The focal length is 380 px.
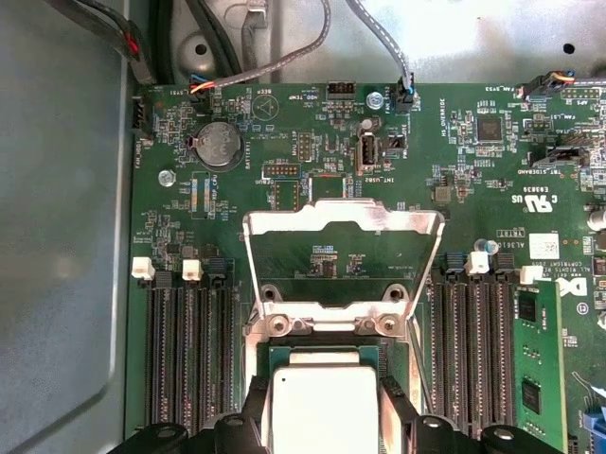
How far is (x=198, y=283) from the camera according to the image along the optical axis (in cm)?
15.8

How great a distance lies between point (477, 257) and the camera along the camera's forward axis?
147 millimetres

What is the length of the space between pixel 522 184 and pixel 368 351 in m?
0.101

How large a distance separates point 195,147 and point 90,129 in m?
0.041

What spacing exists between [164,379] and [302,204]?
97mm

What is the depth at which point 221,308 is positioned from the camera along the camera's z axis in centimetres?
16.1

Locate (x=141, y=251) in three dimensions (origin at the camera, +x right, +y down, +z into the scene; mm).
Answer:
(-72, 9, 167)

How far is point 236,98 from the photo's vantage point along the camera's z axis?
17.2 centimetres

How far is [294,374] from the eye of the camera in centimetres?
13.7

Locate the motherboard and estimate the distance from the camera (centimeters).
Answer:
(238,189), 16.8 centimeters

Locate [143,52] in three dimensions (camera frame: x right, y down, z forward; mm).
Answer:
(-68, -76, 158)

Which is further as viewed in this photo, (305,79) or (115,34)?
(305,79)

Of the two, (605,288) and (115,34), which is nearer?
(115,34)

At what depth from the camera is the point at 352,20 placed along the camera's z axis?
188 mm

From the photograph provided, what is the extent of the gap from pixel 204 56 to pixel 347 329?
149 mm

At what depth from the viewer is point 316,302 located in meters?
0.164

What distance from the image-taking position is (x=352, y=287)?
0.165 metres

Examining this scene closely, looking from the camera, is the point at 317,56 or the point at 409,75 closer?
the point at 409,75

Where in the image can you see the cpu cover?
(341, 213)
